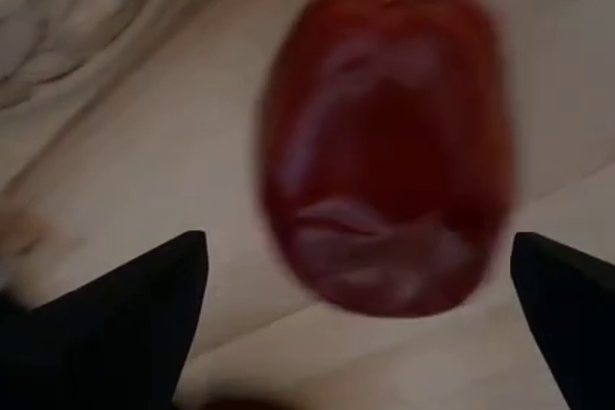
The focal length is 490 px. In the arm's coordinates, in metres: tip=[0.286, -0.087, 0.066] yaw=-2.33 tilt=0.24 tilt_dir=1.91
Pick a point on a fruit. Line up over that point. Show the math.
Fruit: pixel (386, 144)
Going straight down, the gripper lands at: (367, 235)
Error right in the picture ~ 0.003 m
Error up in the picture ~ 0.021 m
Picture right, in the arm's axes = (cos(yaw), sin(yaw)) = (cos(-2.33), sin(-2.33)) = (-0.688, -0.725)
Picture up, in the arm's axes = (-sin(yaw), cos(yaw)) = (0.725, -0.688)
Move = error right * picture right + error up * picture up = 0.003 * (-0.688, -0.725) + 0.021 * (0.725, -0.688) = (0.013, -0.017) m
Target = tip + move = (0.286, -0.087) + (0.013, -0.017) = (0.299, -0.104) m
Distance to move = sqrt(0.013**2 + (-0.017)**2) = 0.021 m
Already lined up (within 0.02 m)? 0.021 >= 0.02, so no
